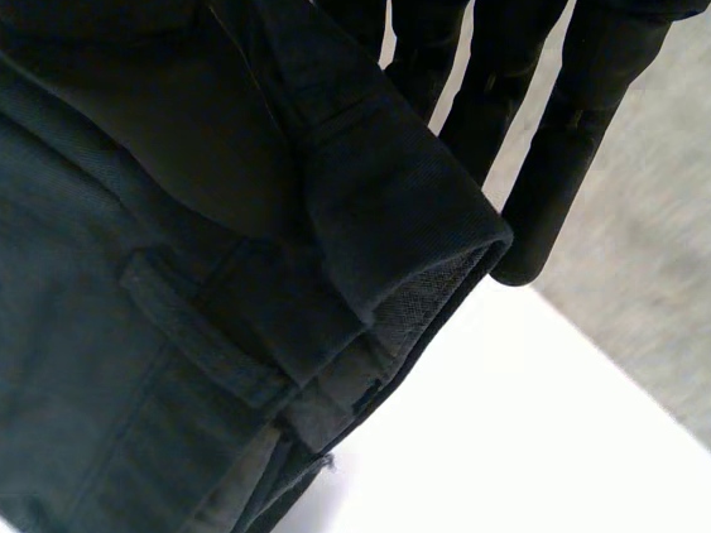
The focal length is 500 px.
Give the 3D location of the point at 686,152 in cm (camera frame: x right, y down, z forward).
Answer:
(36.4, -12.6, 54.1)

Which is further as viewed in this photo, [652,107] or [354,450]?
[652,107]

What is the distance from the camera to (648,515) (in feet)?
1.644

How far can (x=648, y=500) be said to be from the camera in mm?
516

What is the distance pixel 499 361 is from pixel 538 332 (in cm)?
10.5

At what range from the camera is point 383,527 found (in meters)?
0.358

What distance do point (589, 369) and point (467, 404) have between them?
23.4cm

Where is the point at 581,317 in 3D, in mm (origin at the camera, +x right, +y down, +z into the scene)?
(310, 70, 679)

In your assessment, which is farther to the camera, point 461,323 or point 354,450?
point 461,323

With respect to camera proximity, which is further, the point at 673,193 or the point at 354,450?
the point at 673,193

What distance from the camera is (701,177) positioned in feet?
1.775

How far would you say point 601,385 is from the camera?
60.9 cm

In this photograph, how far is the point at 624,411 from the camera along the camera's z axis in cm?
59.7

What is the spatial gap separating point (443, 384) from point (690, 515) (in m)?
0.325

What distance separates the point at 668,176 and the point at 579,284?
0.574 feet

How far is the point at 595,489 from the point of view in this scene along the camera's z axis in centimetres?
48.7

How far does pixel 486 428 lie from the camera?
0.468 metres

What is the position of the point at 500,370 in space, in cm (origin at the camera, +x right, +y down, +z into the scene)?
(15.6, 11.2, 53.4)

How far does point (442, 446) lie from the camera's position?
430 millimetres

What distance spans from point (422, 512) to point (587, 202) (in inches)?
17.14

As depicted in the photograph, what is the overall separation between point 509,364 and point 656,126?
1.019 ft
